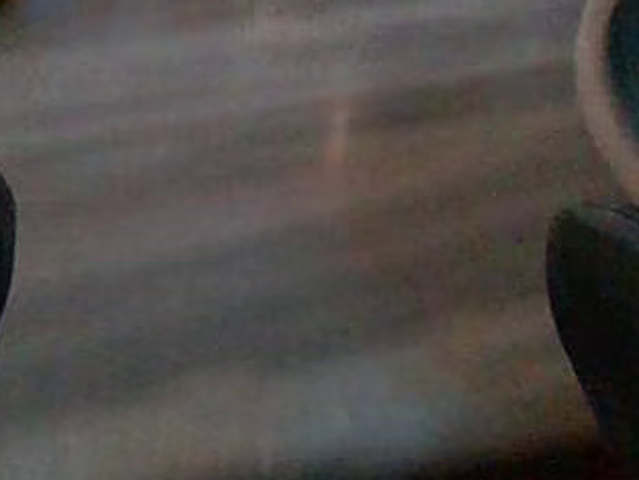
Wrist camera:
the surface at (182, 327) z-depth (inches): 9.0
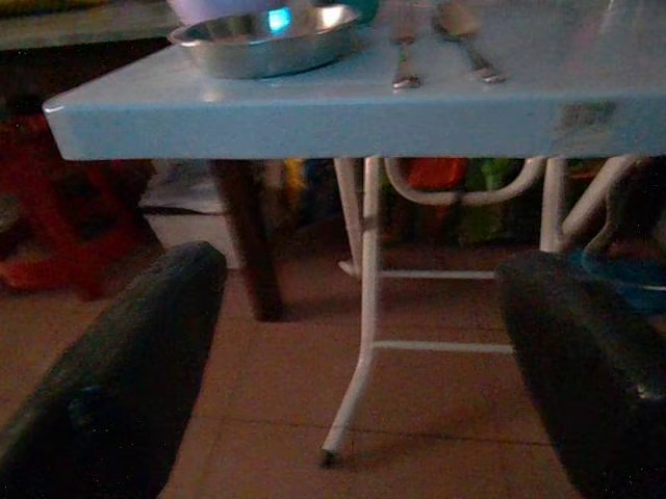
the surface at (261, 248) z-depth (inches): 38.1
